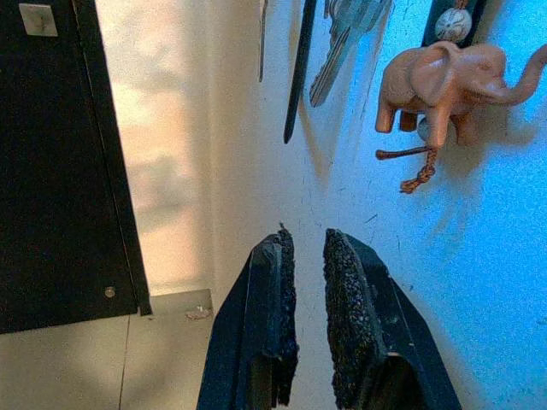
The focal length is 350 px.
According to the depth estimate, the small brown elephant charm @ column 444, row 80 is eight centimetres from the camera.
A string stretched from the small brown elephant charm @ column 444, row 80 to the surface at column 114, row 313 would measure one hundred five centimetres.
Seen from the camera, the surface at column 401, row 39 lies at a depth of twelve centimetres.
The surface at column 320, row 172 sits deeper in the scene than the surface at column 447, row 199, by nine centimetres.
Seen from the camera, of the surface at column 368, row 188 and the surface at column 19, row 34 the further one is the surface at column 19, row 34.
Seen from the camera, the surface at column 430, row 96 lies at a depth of eight centimetres.
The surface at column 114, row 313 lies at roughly ninety-four centimetres from the camera.
